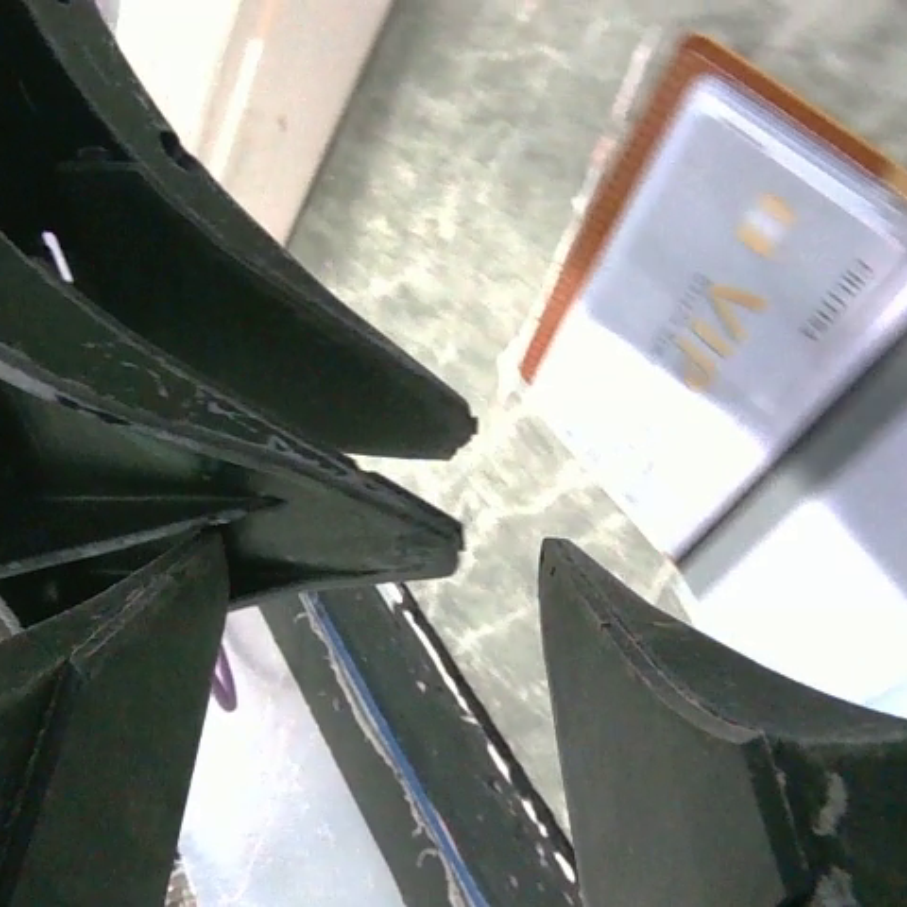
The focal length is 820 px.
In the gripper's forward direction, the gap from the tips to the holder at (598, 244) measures 4 in.
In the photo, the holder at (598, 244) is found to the right of the gripper.
